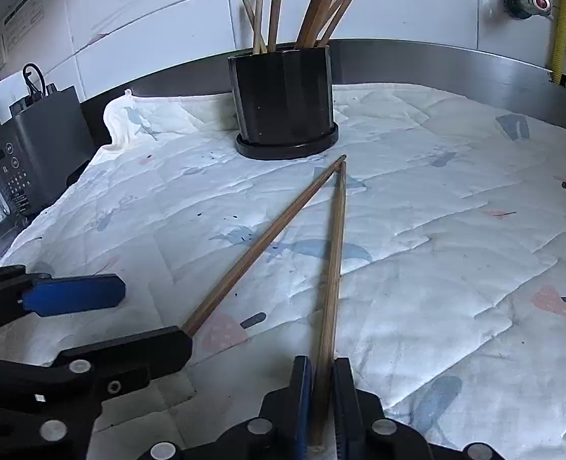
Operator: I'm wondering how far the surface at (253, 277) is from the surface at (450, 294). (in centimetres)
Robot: About 10.9 centimetres, straight-line.
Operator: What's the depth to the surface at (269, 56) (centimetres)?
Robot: The camera is 25.4 centimetres from the surface at (269, 56).
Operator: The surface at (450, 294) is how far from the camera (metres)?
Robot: About 0.142 metres from the camera.
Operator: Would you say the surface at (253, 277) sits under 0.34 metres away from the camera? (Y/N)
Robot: Y
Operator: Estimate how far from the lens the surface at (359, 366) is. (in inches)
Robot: The depth is 4.7 inches.
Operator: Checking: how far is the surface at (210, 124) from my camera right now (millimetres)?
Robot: Depth: 436 millimetres.
